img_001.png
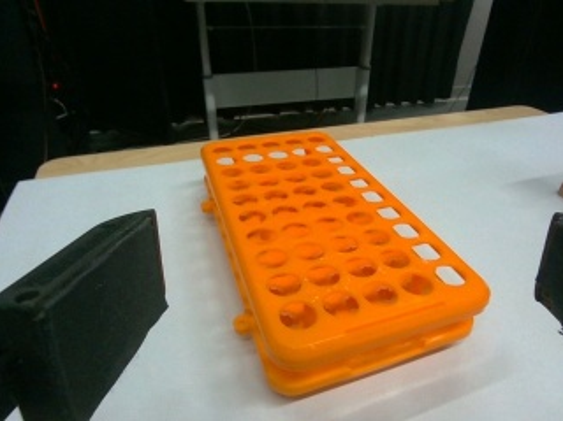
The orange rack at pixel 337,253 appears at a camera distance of 226 millimeters.
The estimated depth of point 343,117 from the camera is 2328 millimeters.
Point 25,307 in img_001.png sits 57 millimeters from the camera.
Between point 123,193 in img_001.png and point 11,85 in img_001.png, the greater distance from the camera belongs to point 11,85 in img_001.png.
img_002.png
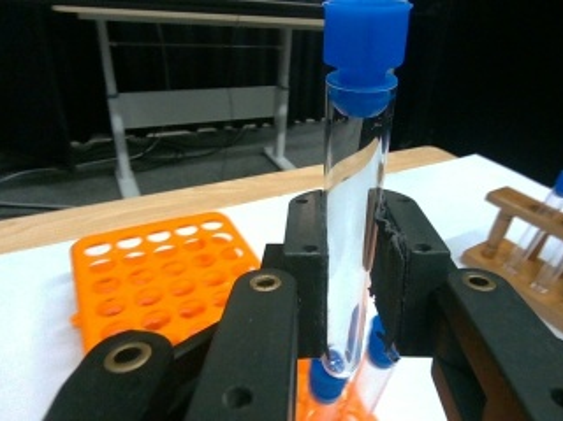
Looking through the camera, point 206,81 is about 2086 millimeters away.
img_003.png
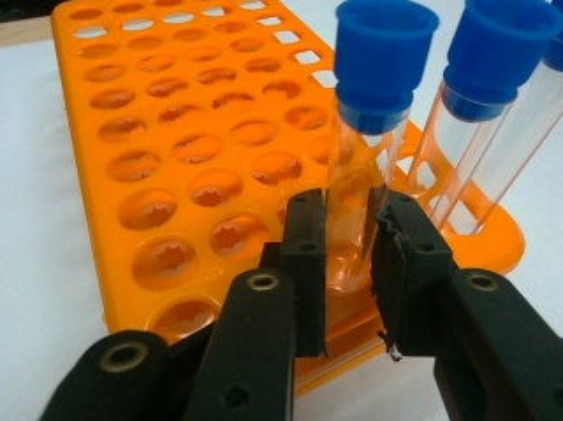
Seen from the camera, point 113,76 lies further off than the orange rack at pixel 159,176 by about 45 millimeters.
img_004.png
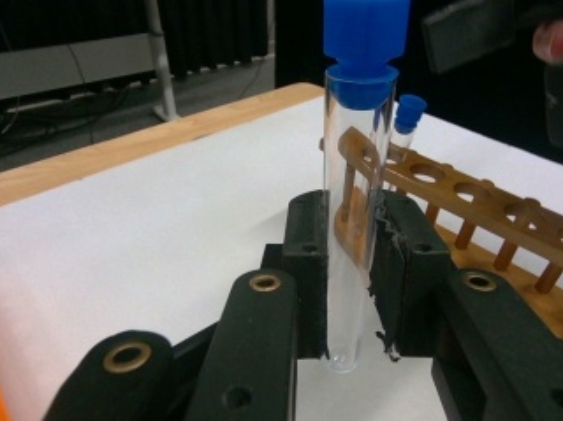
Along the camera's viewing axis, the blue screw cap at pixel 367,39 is 57 millimeters out.
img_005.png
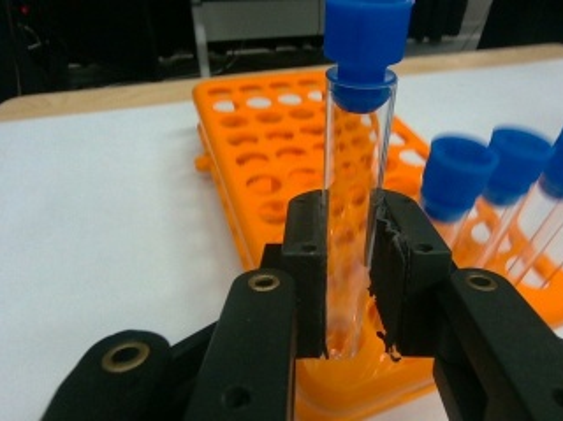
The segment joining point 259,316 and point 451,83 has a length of 437 millimeters.
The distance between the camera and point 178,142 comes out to 314 millimeters.
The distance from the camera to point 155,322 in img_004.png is 249 millimeters.
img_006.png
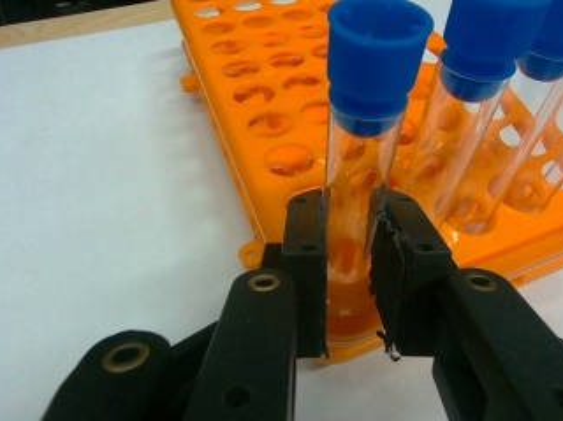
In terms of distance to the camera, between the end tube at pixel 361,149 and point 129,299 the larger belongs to point 129,299.
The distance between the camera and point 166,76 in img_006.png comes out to 271 millimeters.
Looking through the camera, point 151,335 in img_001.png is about 237 millimeters away.
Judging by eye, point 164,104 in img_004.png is 1790 millimeters from the camera.
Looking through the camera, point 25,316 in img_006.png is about 163 millimeters away.
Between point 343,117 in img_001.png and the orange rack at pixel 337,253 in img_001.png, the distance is 2216 millimeters.
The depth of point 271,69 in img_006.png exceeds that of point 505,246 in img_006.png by 71 millimeters.
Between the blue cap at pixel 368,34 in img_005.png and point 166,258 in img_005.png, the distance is 191 millimeters.
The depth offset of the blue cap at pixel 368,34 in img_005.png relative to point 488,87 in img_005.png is -357 millimeters.
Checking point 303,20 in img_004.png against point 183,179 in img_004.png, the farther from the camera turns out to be point 303,20 in img_004.png.
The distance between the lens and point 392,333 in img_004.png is 82 millimeters.
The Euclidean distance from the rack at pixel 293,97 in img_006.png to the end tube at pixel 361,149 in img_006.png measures 112 millimeters.
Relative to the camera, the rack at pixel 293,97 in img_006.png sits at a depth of 168 millimeters.
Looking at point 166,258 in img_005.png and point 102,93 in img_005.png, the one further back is point 102,93 in img_005.png.
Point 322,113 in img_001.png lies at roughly 2382 millimeters from the camera.
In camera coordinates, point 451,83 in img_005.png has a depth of 419 millimeters.
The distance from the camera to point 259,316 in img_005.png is 64 millimeters.
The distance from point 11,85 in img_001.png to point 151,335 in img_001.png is 1285 millimeters.
